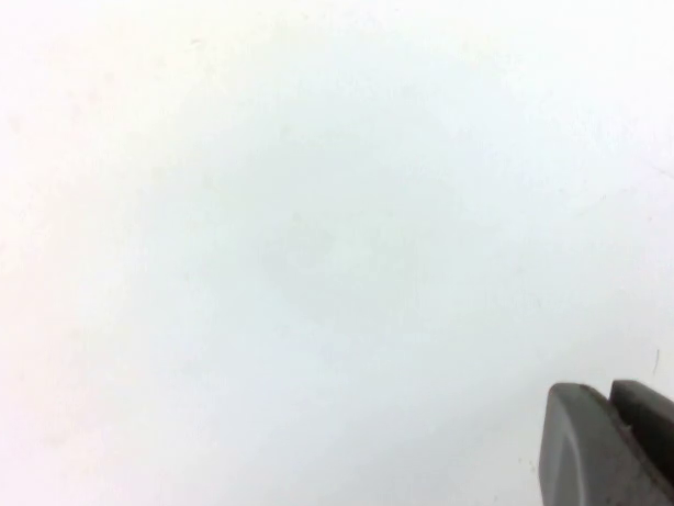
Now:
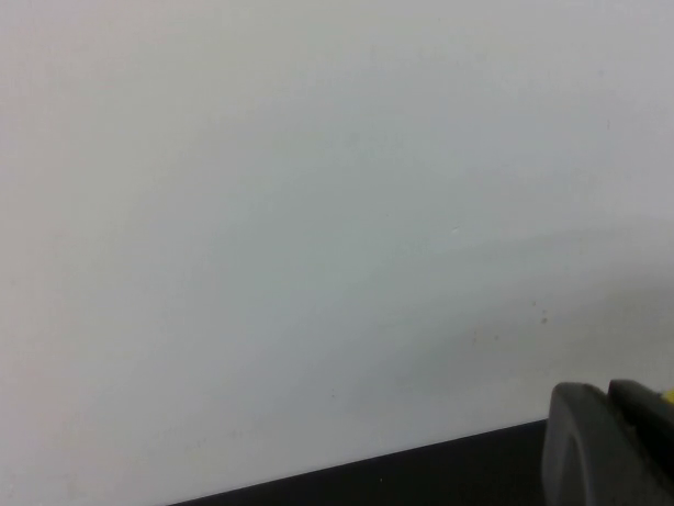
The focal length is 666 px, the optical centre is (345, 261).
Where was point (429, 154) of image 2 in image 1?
[384, 367]
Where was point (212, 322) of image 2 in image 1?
out of view
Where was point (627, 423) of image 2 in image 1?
on the gripper
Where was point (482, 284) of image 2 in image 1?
[461, 453]
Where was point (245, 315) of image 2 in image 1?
out of view
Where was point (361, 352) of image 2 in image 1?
out of view
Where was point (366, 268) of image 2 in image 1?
[354, 476]
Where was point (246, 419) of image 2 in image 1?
out of view
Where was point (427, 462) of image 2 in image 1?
out of view
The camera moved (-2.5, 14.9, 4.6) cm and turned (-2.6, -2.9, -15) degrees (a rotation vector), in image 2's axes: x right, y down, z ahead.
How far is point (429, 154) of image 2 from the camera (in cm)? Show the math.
Match in image 1: (384, 367)
Lens distortion: small
With the camera's turn undone = (384, 367) rotated by (2.6, 2.9, 15) degrees = (392, 348)
Parallax in y = 348 - 154 = 194 px
Pixels from centre = 348 - 261 = 87 px
Depth = (focal length · move down - pixels from centre · move ahead) / parallax = (666 · 14.9 - 87 · 4.6) / 194 = (9923.4 - 400.2) / 194 = 9523.2 / 194 = 49.1 cm
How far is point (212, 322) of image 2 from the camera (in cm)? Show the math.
Match in image 1: out of view, so can't triangulate
Depth ≈ 52.0 cm
